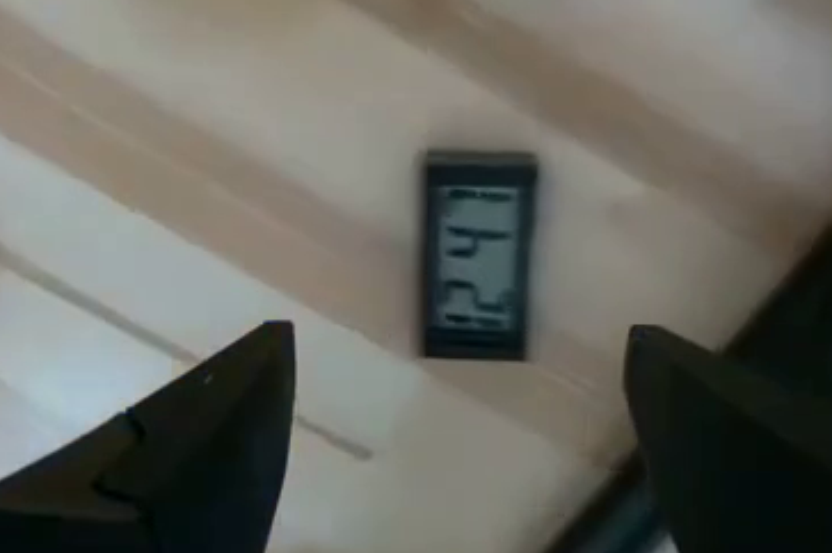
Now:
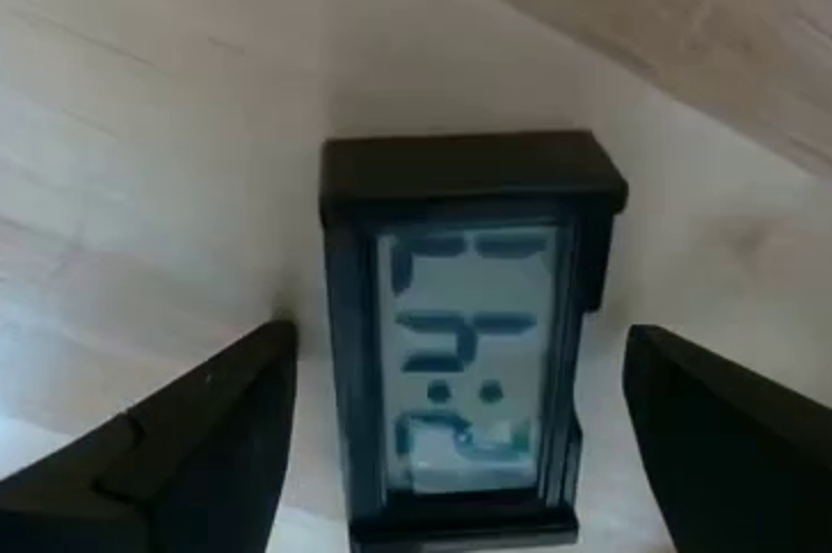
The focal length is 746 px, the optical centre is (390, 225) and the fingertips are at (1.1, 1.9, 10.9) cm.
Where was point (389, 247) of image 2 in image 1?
[444, 192]
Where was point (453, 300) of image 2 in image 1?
[470, 221]
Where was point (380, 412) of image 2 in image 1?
[437, 276]
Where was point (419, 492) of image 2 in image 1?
[451, 324]
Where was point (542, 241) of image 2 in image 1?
[510, 195]
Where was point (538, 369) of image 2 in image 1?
[512, 262]
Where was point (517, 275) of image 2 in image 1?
[500, 211]
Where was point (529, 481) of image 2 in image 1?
[506, 325]
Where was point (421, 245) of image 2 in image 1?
[456, 192]
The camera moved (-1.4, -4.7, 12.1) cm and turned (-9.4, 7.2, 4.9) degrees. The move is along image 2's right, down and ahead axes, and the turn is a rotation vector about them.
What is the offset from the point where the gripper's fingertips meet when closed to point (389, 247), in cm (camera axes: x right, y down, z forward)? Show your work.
Match in image 1: (444, 192)
Lens distortion: small
With the camera's turn undone = (444, 192) rotated by (9.4, -7.2, -4.9) degrees = (342, 67)
Disparity in y = 67 − 247 = -180 px
Pixels from centre = 67 − 225 = -158 px
Depth = (focal length × move down − pixels from centre × move ahead) / disparity = (746 × (-4.7) − (-158) × 12.1) / (-180) = (-3506.2 − (-1911.8)) / (-180) = -1594.4 / (-180) = 8.9 cm
Right of the camera = (x − centre x) × depth / focal length = (389 − 390) × 8.9 / 746 = 0.0 cm
Down from the camera = (y − centre y) × depth / focal length = (247 − 225) × 8.9 / 746 = 0.3 cm
Offset = (right, down, depth) − fingertips = (0.0, 0.3, 8.9) − (1.1, 1.9, 10.9) = (-1.1, -1.6, -2.0) cm
Is that point where the fingertips would close? no
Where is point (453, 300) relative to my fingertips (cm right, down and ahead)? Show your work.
Match in image 1: (470, 221)
Lens distortion: small
With the camera's turn undone = (470, 221) rotated by (9.4, -7.2, -4.9) degrees = (370, 95)
Disparity in y = 95 − 300 = -205 px
Pixels from centre = 95 − 225 = -130 px
Depth = (focal length × move down − pixels from centre × move ahead) / disparity = (746 × (-4.7) − (-130) × 12.1) / (-205) = (-3506.2 − (-1573)) / (-205) = -1933.2 / (-205) = 9.4 cm
Right of the camera = (x − centre x) × depth / focal length = (453 − 390) × 9.4 / 746 = 0.8 cm
Down from the camera = (y − centre y) × depth / focal length = (300 − 225) × 9.4 / 746 = 0.9 cm
Offset = (right, down, depth) − fingertips = (0.8, 0.9, 9.4) − (1.1, 1.9, 10.9) = (-0.3, -1.0, -1.5) cm
Is that point where the fingertips would close? maybe
